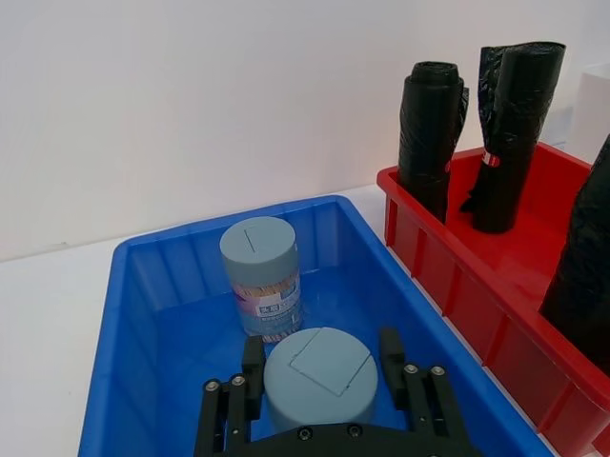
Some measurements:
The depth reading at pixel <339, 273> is 322 millimeters.
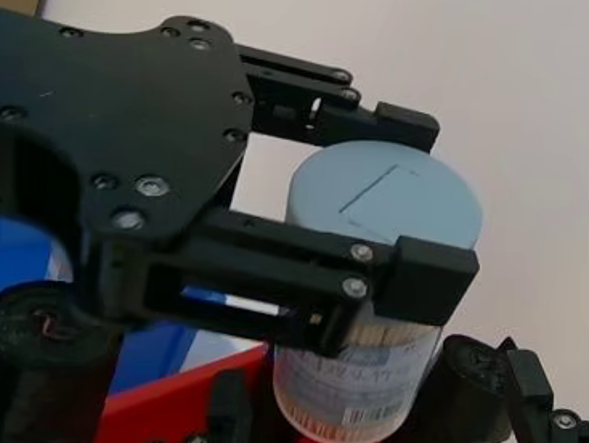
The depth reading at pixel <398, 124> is 173 millimeters.
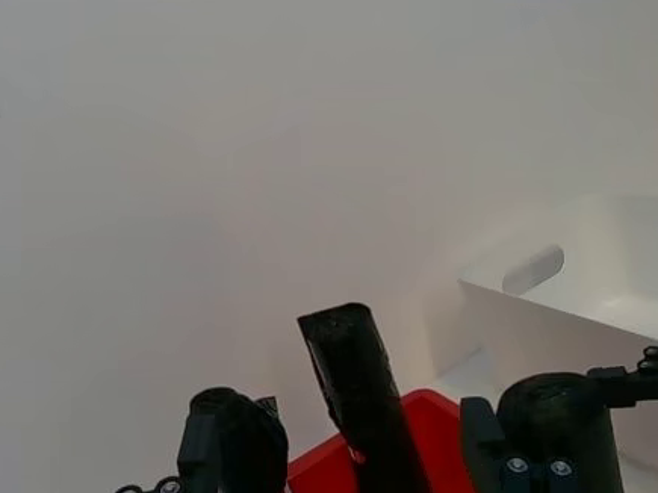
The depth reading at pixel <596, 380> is 257 millimeters.
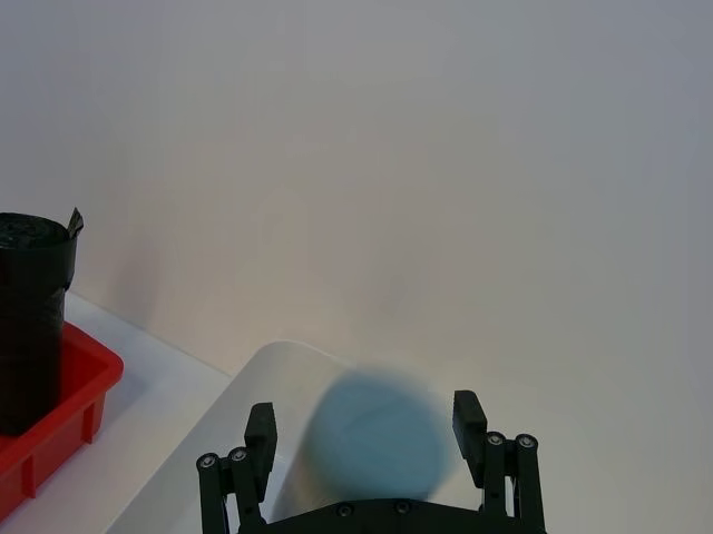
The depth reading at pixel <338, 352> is 374 millimeters.
